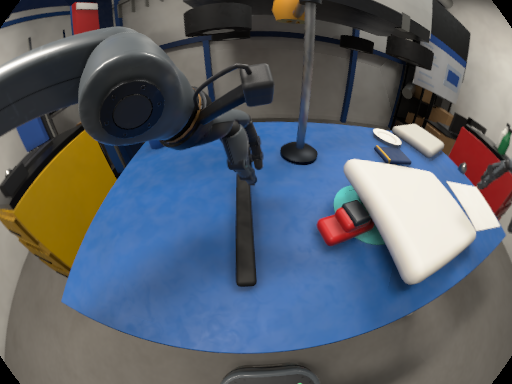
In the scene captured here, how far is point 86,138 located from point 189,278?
34.62 inches

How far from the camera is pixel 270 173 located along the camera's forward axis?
49.8 cm

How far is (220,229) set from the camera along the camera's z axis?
37.0cm

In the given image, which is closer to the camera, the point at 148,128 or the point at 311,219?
the point at 148,128

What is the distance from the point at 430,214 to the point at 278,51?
2.684 metres

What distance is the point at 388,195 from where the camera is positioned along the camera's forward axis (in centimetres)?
28.2

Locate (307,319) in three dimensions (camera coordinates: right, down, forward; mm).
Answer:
(82, 204, 236)

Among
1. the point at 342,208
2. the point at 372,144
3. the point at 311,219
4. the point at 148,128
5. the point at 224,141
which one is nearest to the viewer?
the point at 148,128

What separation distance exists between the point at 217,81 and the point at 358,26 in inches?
81.36

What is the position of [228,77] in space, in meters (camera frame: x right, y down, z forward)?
(-0.400, -1.666, 2.288)

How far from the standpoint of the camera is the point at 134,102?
0.081 meters

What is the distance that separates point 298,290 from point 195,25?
49.26 inches

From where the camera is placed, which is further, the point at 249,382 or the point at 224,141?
the point at 249,382

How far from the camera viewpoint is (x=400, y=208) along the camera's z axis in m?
0.260

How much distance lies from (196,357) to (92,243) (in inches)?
32.89

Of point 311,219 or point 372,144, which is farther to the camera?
point 372,144

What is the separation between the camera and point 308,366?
2.034 feet

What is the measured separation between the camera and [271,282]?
0.287 meters

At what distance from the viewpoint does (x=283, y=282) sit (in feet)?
0.940

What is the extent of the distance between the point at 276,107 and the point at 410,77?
2369 mm

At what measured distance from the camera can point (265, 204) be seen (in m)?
0.417

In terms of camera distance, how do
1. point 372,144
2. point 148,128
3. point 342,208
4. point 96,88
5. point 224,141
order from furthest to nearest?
point 372,144
point 342,208
point 224,141
point 148,128
point 96,88

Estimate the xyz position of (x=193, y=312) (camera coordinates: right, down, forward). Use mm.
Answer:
(-103, 200, 246)
